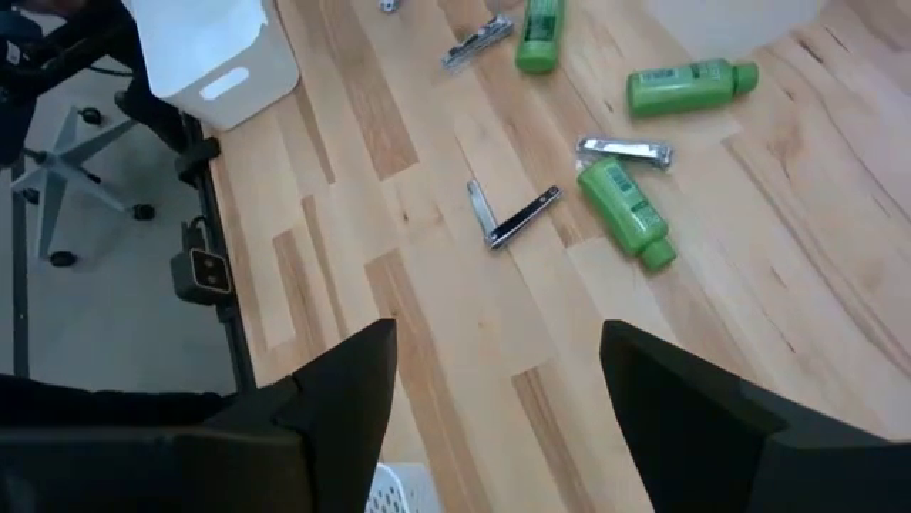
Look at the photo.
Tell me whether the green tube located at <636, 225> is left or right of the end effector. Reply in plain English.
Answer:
Horizontally, the green tube located at <636, 225> is offset from the gripper to the right.
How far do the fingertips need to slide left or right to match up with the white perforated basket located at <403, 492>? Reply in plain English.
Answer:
Compared with the fingertips, the white perforated basket located at <403, 492> sits off to the side by 5.0 centimeters to the left.
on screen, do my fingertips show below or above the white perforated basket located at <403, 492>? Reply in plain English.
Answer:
In the camera image, the fingertips are above the white perforated basket located at <403, 492>.
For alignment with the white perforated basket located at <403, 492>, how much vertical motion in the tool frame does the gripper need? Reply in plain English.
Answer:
According to the wrist camera, the white perforated basket located at <403, 492> sits relative to the claw's center line at 22.7 centimeters down.
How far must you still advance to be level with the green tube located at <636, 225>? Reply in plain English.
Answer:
Ignoring sideways offset, the green tube located at <636, 225> is ahead of the fingertips along the tool axis by 25.2 centimeters.
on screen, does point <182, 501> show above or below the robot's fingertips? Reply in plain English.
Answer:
In the image, point <182, 501> is below the robot's fingertips.
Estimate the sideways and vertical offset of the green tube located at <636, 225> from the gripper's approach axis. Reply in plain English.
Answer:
Aligning the claw with the green tube located at <636, 225> in the end effector's frame takes 13.0 centimeters to the right and 4.7 centimeters down.
